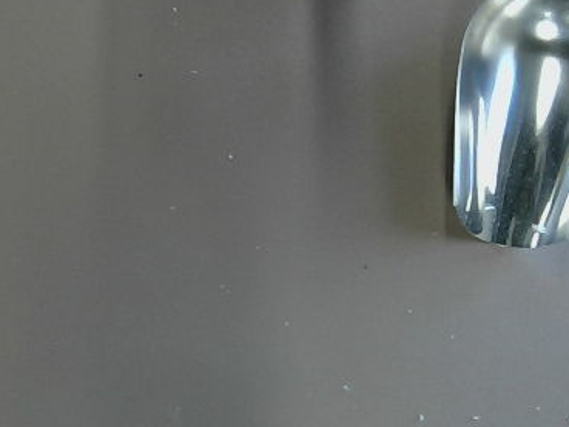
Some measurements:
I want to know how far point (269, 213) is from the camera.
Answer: About 39.5 centimetres.
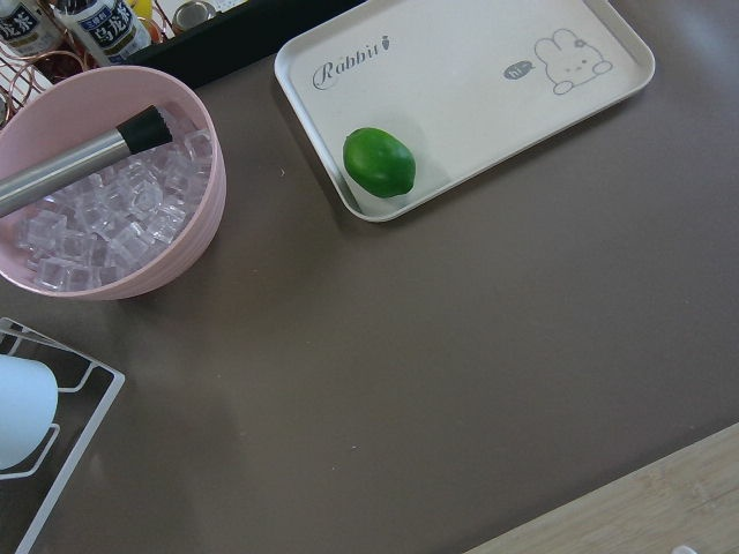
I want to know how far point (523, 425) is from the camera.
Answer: About 40.7 centimetres.
